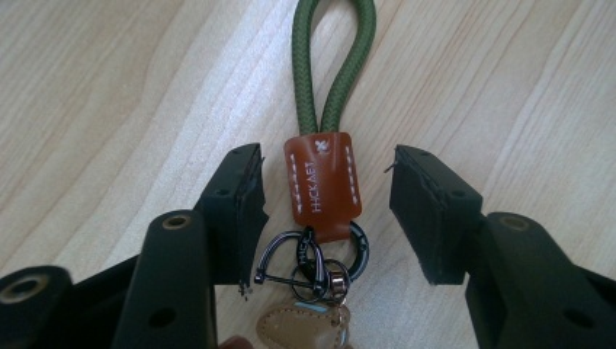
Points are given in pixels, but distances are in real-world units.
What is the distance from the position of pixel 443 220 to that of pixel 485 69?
0.298ft

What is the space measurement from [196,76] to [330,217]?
76 millimetres

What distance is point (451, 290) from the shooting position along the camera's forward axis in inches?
5.04

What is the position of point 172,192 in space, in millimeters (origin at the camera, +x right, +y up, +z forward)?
(-52, -7, 122)

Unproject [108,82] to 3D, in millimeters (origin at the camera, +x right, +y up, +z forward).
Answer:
(-77, 36, 122)

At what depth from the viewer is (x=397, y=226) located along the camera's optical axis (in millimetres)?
128

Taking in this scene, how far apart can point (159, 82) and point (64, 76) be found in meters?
0.04

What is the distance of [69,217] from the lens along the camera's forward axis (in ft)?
0.39

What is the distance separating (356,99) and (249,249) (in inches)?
2.97

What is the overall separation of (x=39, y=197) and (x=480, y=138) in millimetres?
177

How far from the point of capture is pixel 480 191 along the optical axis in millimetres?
131

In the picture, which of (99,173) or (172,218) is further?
(99,173)

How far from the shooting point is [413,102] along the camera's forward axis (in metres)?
0.13

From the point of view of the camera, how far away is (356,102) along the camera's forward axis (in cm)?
12.9

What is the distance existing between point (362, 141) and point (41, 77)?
5.02 inches

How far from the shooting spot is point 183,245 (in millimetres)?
66

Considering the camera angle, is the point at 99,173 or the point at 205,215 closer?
the point at 205,215

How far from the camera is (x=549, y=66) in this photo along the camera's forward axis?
0.443 ft

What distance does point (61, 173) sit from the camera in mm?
119

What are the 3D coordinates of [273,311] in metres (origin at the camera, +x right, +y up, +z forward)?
(-0.012, -0.053, 0.120)

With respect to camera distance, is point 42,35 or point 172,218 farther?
point 42,35
